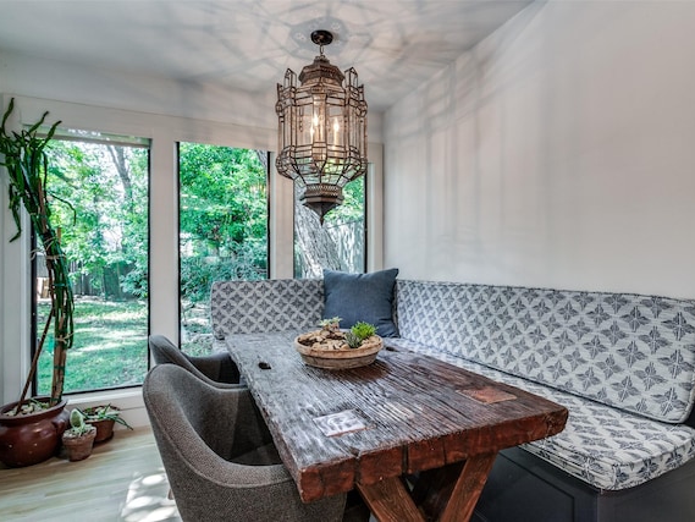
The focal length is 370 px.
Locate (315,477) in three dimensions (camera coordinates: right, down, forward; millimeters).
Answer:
(-68, 471, 819)

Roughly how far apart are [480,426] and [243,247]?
8.59 feet

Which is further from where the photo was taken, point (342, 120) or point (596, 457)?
point (342, 120)

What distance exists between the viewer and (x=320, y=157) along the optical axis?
170 cm

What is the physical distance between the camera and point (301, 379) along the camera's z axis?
143cm

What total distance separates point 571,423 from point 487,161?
1603mm

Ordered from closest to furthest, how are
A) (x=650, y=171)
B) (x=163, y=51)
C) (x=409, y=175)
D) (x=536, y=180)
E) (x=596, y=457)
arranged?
(x=596, y=457)
(x=650, y=171)
(x=536, y=180)
(x=163, y=51)
(x=409, y=175)

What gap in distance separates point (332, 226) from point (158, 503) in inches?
95.0

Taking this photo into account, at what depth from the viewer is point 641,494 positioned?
3.87ft

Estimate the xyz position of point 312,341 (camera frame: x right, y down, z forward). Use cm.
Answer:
(-16, 36, 167)

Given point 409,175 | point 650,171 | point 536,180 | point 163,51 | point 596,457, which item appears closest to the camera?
point 596,457

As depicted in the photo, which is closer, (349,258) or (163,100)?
(163,100)

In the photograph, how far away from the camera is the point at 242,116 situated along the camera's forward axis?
3.17 metres

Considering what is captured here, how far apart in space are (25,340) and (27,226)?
2.54ft

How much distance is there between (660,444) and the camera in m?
1.20

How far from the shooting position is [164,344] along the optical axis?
1700 millimetres

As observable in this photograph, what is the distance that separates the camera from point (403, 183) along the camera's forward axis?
3.30 m

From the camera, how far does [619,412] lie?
1.44 meters

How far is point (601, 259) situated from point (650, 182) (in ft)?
1.26

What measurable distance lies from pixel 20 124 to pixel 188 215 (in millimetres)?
1171

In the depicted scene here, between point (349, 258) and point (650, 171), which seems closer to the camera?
point (650, 171)

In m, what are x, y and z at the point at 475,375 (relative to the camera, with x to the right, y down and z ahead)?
(0.50, 0.44, 1.43)

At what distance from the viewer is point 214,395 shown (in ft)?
4.82
